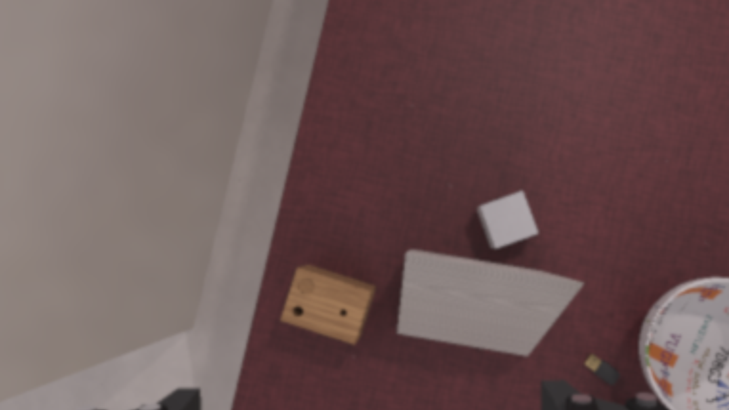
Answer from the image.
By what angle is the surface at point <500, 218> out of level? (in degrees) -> 0
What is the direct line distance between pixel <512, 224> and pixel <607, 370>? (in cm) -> 17
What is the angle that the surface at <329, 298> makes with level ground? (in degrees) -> 0
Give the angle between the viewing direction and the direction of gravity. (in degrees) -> 6
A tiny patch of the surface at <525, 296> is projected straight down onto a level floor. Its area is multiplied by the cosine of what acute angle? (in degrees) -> 64
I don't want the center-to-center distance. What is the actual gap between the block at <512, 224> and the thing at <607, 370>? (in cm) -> 13
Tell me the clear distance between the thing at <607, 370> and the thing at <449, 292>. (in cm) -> 5
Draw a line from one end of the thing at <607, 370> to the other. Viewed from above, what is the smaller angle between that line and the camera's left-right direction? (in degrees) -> 37
